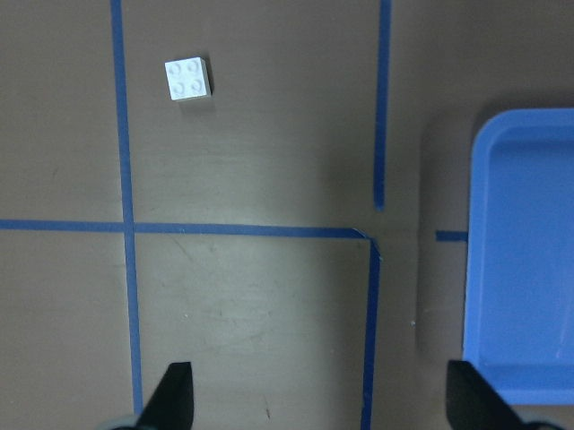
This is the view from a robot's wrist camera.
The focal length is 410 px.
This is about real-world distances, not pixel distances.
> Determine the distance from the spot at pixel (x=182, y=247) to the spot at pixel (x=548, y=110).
Taking depth into account, the spot at pixel (x=182, y=247) and the spot at pixel (x=548, y=110) are 30.1 centimeters apart.
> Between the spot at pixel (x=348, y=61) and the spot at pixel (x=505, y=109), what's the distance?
The straight-line distance between the spot at pixel (x=348, y=61) and the spot at pixel (x=505, y=109) is 12.4 centimeters.
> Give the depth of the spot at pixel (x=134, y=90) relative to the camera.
The distance between the camera and the spot at pixel (x=134, y=90) comes out to 32.1 centimeters.
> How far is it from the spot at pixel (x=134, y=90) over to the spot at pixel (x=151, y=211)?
The 3D distance between the spot at pixel (x=134, y=90) and the spot at pixel (x=151, y=211) comes to 9.5 centimeters.
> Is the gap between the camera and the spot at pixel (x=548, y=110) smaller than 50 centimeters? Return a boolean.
true
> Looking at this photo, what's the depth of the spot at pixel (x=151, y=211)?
Looking through the camera, the spot at pixel (x=151, y=211) is about 33.7 centimeters away.
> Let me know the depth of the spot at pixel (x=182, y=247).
In this image, the depth of the spot at pixel (x=182, y=247) is roughly 34.2 centimeters.
